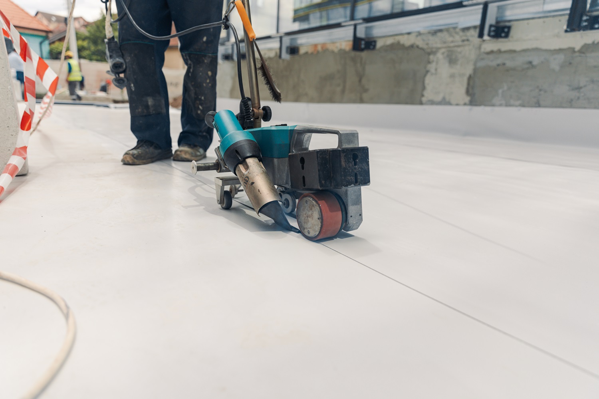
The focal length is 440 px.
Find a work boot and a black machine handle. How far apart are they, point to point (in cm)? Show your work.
Work boot: pixel (145, 153), depth ≈ 172.8 cm
Black machine handle: pixel (309, 130), depth ≈ 93.5 cm
Offset across the image ≈ 62.3 cm
Depth offset = 172.8 - 93.5 = 79.3 cm
Distance = √(offset across the image² + depth offset²) = √(62.3² + 79.3²) = 100.8 cm
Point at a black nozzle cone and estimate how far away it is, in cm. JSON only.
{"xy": [277, 215], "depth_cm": 99.0}
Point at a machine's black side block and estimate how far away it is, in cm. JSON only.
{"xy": [329, 168], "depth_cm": 88.0}
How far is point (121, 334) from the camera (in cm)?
63.8
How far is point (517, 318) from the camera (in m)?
0.703
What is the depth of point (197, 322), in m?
0.664
